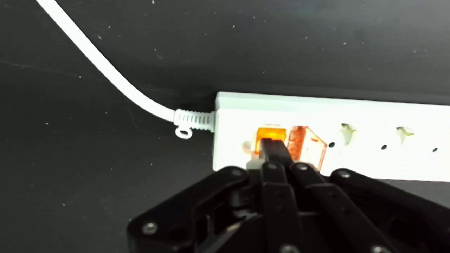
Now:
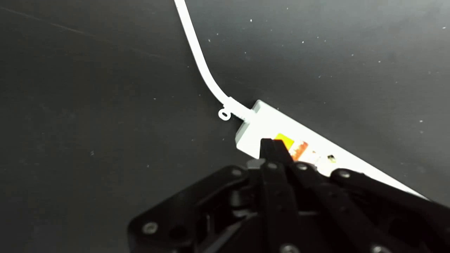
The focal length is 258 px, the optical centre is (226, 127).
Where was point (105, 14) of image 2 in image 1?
out of view
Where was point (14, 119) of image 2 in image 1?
out of view
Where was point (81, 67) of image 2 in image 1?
out of view
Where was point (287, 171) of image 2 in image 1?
on the gripper
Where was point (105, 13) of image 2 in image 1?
out of view
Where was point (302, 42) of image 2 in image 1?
[233, 27]
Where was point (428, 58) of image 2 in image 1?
[412, 32]
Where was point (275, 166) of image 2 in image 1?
on the gripper
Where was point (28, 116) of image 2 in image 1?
out of view
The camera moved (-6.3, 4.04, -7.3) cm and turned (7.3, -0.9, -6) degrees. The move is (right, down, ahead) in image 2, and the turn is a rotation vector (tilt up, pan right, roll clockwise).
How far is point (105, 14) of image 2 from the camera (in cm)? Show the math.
In image 1: out of view, so can't triangulate
Estimated depth: about 25.5 cm
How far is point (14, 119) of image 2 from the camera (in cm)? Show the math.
In image 1: out of view, so can't triangulate
Estimated depth: about 29.2 cm
